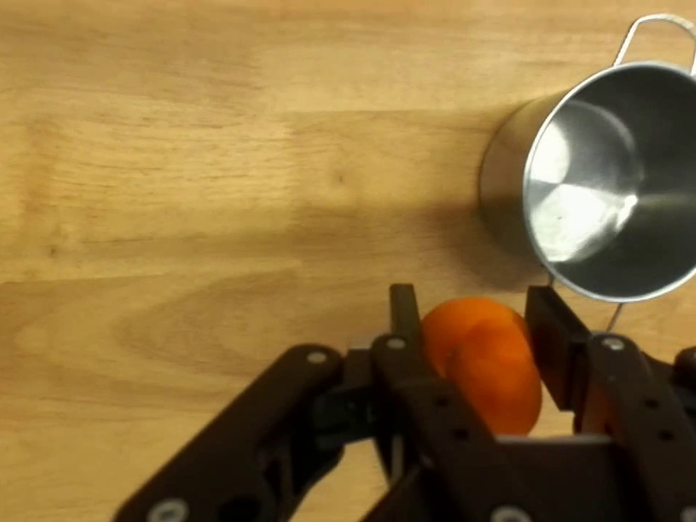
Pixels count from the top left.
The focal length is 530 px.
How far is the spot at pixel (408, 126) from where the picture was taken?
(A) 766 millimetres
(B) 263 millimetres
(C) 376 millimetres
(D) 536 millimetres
B
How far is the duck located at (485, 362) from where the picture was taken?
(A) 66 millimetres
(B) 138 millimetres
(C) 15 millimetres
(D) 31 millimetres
B
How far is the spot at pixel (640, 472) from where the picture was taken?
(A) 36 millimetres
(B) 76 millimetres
B
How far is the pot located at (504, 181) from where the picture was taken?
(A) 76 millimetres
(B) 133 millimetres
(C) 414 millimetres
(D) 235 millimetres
D
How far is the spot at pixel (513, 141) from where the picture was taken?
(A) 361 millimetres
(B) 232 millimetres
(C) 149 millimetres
B
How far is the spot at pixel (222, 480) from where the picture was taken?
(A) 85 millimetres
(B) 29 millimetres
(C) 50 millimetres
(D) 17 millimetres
A
